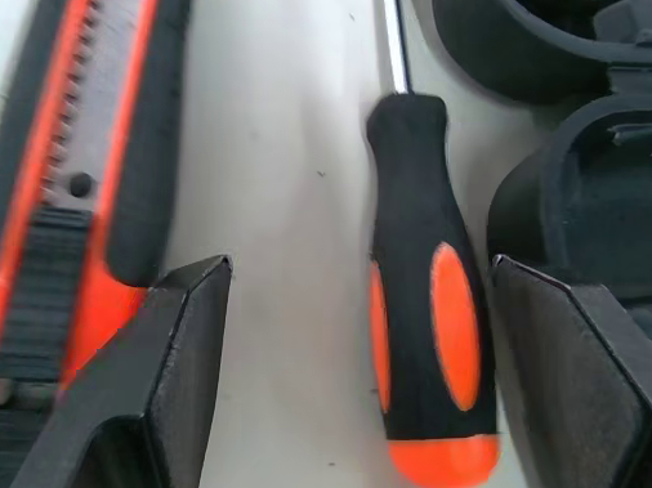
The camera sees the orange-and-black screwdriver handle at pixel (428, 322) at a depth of 10.0 centimeters.
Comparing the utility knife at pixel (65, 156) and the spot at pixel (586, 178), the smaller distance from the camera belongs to the utility knife at pixel (65, 156).
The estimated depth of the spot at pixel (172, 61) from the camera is 11.7 centimeters.
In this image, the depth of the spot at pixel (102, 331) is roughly 8.9 centimeters.
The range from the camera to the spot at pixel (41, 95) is 10.1 centimeters.
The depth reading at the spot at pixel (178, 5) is 12.0 centimeters.
